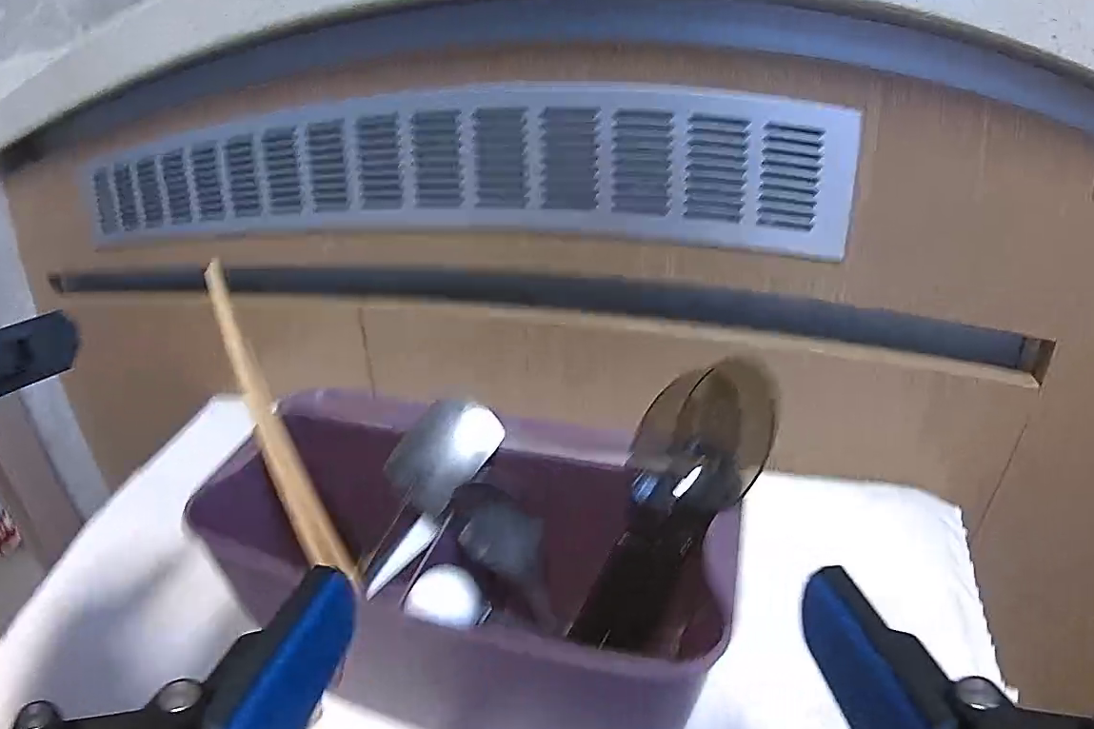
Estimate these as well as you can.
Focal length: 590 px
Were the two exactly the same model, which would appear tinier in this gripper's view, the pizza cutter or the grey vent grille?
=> the grey vent grille
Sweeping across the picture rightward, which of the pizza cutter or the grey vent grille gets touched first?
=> the grey vent grille
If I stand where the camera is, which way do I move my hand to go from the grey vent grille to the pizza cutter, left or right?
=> right
